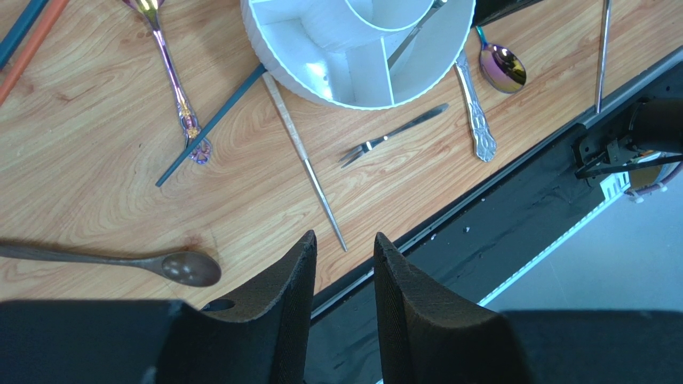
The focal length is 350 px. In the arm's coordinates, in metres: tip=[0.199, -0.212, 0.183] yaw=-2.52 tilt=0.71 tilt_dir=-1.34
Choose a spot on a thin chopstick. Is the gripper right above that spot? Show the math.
Thin chopstick: at (27, 16)
Going straight down, the gripper lands at: (283, 173)
Gap right in the picture ≈ -0.168 m
Gap up in the picture ≈ 0.114 m
Picture right, in the arm's axes = (cos(yaw), sin(yaw)) = (cos(-2.52), sin(-2.52)) = (-0.813, -0.582)
Picture up, in the arm's axes = (-sin(yaw), cos(yaw)) = (0.582, -0.813)
Move = gap right · picture right + gap up · picture up = -0.168 · (-0.813, -0.582) + 0.114 · (0.582, -0.813) = (0.203, 0.005) m
New position = tip + move = (0.199, -0.212) + (0.203, 0.005) = (0.402, -0.207) m
Distance to move = √(0.203² + 0.005²) = 0.203 m
Lined up (within 0.02 m)? 0.203 ≥ 0.02, so no
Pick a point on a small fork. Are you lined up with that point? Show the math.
Small fork: at (366, 147)
Going straight down, the gripper lands at: (283, 173)
Gap right in the picture ≈ 0.076 m
Gap up in the picture ≈ 0.024 m
Picture right, in the arm's axes = (cos(yaw), sin(yaw)) = (cos(-2.52), sin(-2.52)) = (-0.813, -0.582)
Picture up, in the arm's axes = (-sin(yaw), cos(yaw)) = (0.582, -0.813)
Move = gap right · picture right + gap up · picture up = 0.076 · (-0.813, -0.582) + 0.024 · (0.582, -0.813) = (-0.048, -0.064) m
New position = tip + move = (0.199, -0.212) + (-0.048, -0.064) = (0.151, -0.276) m
Distance to move = √((-0.048)² + (-0.064)²) = 0.080 m
Lined up (within 0.02 m)? 0.080 ≥ 0.02, so no
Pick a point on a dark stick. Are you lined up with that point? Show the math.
Dark stick: at (212, 123)
Going straight down, the gripper lands at: (283, 173)
Gap right in the picture ≈ -0.058 m
Gap up in the picture ≈ 0.045 m
Picture right, in the arm's axes = (cos(yaw), sin(yaw)) = (cos(-2.52), sin(-2.52)) = (-0.813, -0.582)
Picture up, in the arm's axes = (-sin(yaw), cos(yaw)) = (0.582, -0.813)
Move = gap right · picture right + gap up · picture up = -0.058 · (-0.813, -0.582) + 0.045 · (0.582, -0.813) = (0.073, -0.003) m
New position = tip + move = (0.199, -0.212) + (0.073, -0.003) = (0.272, -0.215) m
Distance to move = √(0.073² + (-0.003)²) = 0.073 m
Lined up (within 0.02 m)? 0.073 ≥ 0.02, so no
